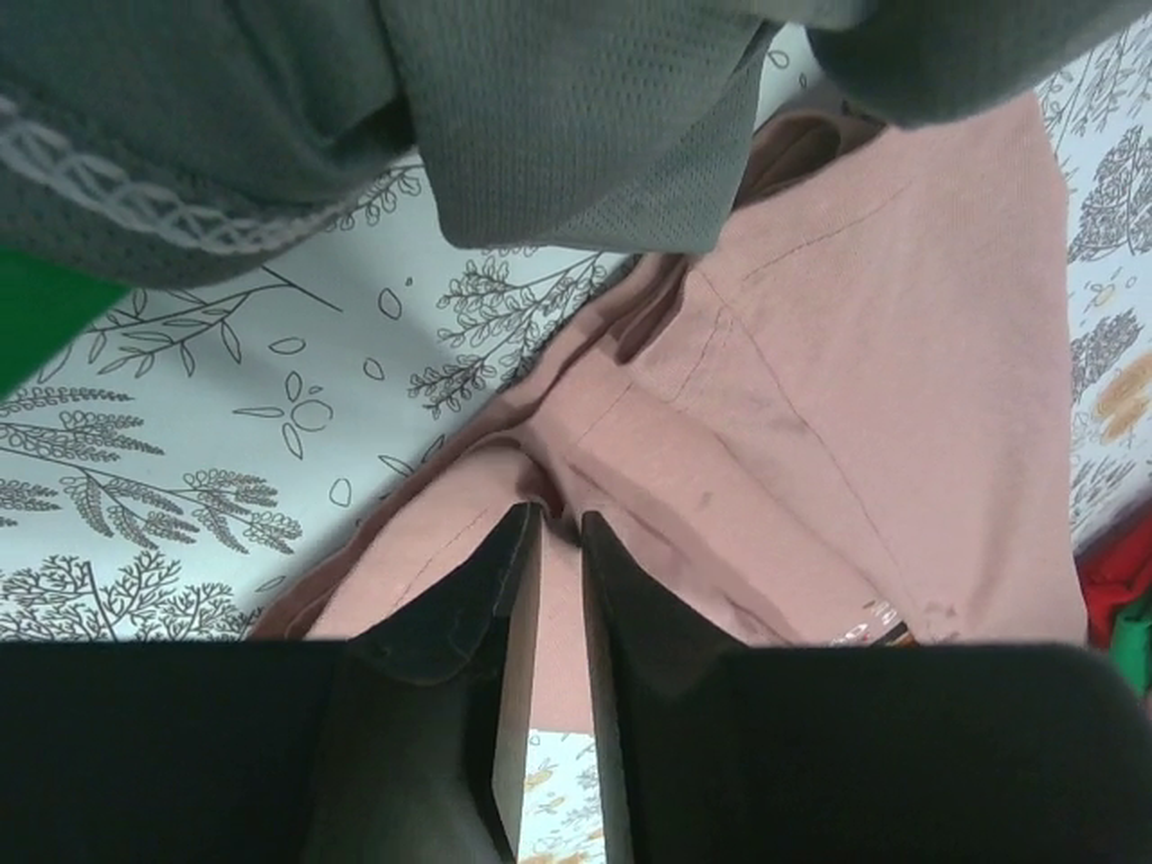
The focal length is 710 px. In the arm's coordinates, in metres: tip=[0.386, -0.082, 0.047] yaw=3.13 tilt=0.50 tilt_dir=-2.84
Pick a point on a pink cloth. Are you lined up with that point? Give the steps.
Pink cloth: pixel (810, 418)
Going straight down, the gripper lands at: (499, 439)
Offset right in the image ≈ 0.102 m
Offset up in the image ≈ -0.029 m (measured in the arm's xy plane; from this camera angle, the point appears above the landing spot)
Image right, in the arm's axes = (cos(yaw), sin(yaw)) = (cos(3.13), sin(3.13)) = (-1.000, 0.012)
Image up, in the arm's axes = (-sin(yaw), cos(yaw)) = (-0.012, -1.000)
Move = offset right * image right + offset up * image up = 0.102 * (-1.000, 0.012) + (-0.029) * (-0.012, -1.000) = (-0.102, 0.030) m
Target = tip + move = (0.386, -0.082) + (-0.102, 0.030) = (0.284, -0.052) m
Distance to move = sqrt((-0.102)^2 + 0.030^2) = 0.106 m
Lined up (within 0.02 m)? 0.106 >= 0.02, so no
